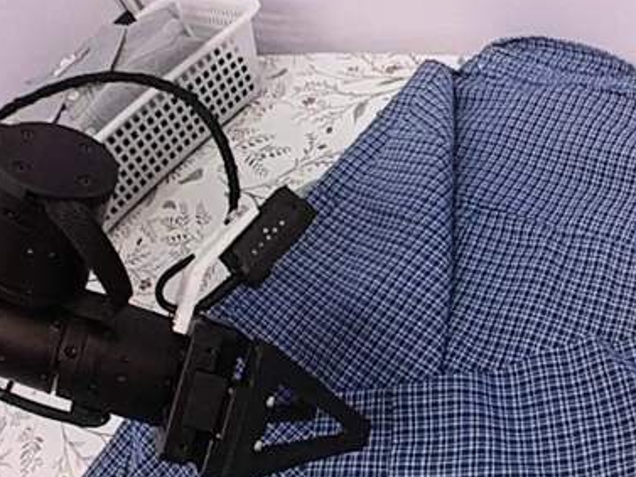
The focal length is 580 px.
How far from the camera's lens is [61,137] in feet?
0.762

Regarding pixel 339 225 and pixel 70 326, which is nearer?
pixel 70 326

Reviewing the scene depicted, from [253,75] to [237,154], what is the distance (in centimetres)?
9.7

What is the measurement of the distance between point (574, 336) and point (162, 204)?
1.374ft

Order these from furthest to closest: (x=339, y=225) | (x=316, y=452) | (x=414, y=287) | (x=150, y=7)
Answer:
(x=150, y=7)
(x=339, y=225)
(x=414, y=287)
(x=316, y=452)

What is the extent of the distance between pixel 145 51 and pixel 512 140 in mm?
369

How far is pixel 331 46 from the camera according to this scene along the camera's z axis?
651mm

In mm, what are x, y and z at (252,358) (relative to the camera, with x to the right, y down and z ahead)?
(-29, 52, 248)

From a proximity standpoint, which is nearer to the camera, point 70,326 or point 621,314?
point 70,326

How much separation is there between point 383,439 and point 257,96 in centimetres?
44.3

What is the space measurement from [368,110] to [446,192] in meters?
0.177

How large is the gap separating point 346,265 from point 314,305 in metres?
0.037

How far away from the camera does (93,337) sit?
0.799 ft

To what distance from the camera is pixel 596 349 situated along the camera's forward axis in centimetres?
28.6

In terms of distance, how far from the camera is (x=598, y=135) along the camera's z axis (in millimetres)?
380

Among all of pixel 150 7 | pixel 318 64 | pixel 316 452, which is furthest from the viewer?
pixel 150 7

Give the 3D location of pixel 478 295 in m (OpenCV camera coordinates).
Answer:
(0.103, 0.037, 0.358)

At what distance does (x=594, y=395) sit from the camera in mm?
276

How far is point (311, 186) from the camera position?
1.638 feet

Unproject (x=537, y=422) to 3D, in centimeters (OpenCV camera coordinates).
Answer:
(11.7, 10.1, 28.6)

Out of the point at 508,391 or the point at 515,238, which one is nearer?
the point at 508,391

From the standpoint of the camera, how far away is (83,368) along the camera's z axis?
0.790 ft

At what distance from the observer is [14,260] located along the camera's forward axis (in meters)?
0.209
